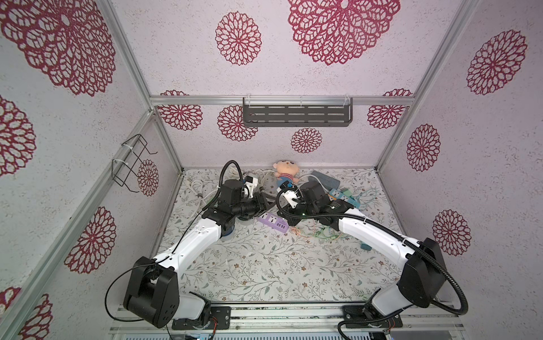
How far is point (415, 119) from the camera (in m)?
0.987
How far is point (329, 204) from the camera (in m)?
0.645
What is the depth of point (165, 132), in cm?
106.5
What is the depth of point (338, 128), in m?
1.091
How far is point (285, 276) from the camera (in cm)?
85.3
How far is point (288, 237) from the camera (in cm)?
96.9
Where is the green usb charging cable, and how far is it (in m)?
(318, 235), 0.965 m
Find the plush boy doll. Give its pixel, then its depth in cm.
(288, 169), 112.6 cm
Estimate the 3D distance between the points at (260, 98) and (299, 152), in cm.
40.5
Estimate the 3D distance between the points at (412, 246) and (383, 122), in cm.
80.8
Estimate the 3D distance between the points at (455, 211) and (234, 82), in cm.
100.2
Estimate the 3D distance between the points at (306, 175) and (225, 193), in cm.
65.4
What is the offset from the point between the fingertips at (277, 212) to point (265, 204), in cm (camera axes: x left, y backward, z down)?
4.1, 9.1, -3.7
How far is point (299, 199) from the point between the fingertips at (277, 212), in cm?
12.9
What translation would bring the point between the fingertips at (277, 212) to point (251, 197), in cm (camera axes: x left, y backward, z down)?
9.1, 7.8, -6.3
